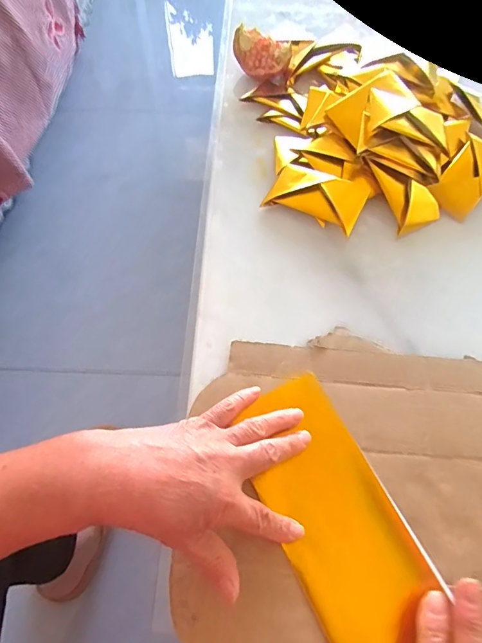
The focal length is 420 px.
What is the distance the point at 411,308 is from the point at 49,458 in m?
0.344

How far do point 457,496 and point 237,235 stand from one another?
0.318 meters

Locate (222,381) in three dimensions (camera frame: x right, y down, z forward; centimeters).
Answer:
(-1.7, 5.4, 37.7)

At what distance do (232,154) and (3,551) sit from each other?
1.485ft

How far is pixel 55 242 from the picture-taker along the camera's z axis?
0.995 meters

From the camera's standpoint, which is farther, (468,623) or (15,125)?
(15,125)

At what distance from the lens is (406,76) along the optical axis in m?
0.547

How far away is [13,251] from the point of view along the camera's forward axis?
95.5cm

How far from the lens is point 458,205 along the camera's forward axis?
47.2cm

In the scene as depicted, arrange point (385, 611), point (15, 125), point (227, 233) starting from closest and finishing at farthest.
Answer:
1. point (385, 611)
2. point (227, 233)
3. point (15, 125)

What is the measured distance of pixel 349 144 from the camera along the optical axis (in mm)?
504

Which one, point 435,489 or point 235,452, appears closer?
point 235,452

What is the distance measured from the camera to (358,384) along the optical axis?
0.381 meters

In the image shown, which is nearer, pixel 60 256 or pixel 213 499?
pixel 213 499

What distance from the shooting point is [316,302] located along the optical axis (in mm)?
422

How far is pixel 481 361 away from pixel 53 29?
1.264 meters

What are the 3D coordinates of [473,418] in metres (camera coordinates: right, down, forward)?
(0.202, 0.084, 0.366)

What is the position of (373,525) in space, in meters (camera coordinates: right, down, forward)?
(0.106, 0.162, 0.336)

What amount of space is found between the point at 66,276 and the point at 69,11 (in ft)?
2.606

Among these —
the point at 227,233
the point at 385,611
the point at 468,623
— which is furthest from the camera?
the point at 227,233

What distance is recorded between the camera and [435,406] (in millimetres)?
372

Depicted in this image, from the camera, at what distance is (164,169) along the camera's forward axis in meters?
1.235

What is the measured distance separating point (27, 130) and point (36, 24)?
25.2 centimetres
